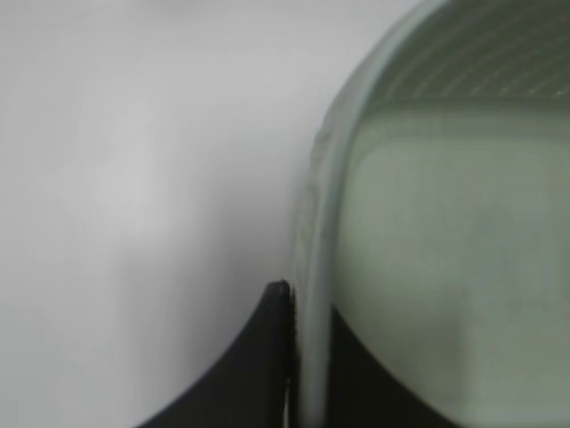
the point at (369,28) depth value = 256 millimetres
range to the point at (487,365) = 204 millimetres
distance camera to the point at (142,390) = 242 millimetres
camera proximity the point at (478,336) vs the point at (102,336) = the point at (478,336)
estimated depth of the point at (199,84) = 243 millimetres
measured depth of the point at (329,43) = 253 millimetres
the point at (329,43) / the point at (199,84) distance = 78 millimetres
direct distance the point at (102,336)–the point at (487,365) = 195 millimetres
